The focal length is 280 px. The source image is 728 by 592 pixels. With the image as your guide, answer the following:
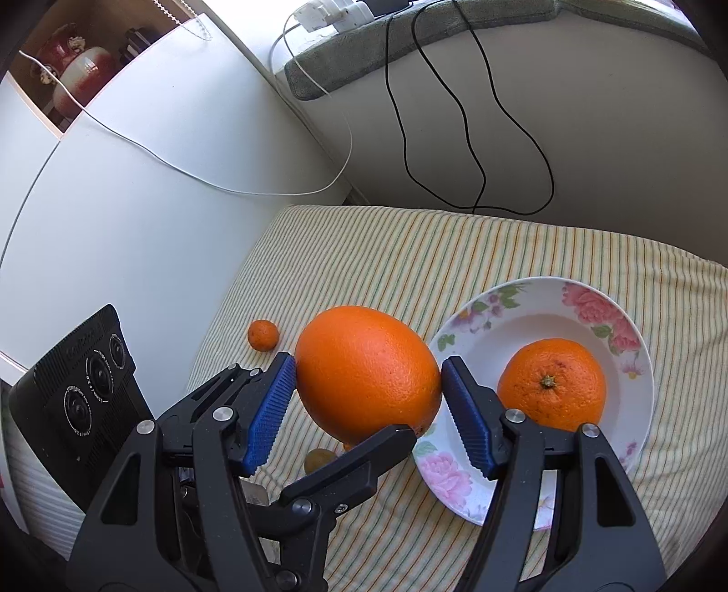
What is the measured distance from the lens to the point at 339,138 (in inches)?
18.33

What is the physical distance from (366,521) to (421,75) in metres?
0.482

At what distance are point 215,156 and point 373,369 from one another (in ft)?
1.414

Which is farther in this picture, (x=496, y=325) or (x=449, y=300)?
(x=449, y=300)

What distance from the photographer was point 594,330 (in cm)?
15.0

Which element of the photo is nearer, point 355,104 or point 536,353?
point 536,353

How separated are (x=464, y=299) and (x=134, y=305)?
0.437 meters

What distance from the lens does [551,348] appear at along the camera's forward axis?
0.453 feet

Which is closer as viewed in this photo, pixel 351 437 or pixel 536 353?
pixel 351 437

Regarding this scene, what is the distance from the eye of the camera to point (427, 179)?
0.451 metres

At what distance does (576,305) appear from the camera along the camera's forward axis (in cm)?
16.3

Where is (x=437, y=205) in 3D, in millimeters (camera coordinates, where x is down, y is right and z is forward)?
(-156, 136, 507)

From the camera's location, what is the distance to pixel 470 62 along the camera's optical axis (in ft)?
0.754

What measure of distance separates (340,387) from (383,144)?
422 mm

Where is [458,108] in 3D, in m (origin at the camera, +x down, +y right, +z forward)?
(-0.232, 0.121, 0.296)

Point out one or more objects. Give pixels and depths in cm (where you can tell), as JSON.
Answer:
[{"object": "floral plate", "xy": [637, 346]}, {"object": "big orange", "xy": [366, 371], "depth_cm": 10.3}]

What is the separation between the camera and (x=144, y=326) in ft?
1.072

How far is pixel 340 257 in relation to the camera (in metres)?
0.340
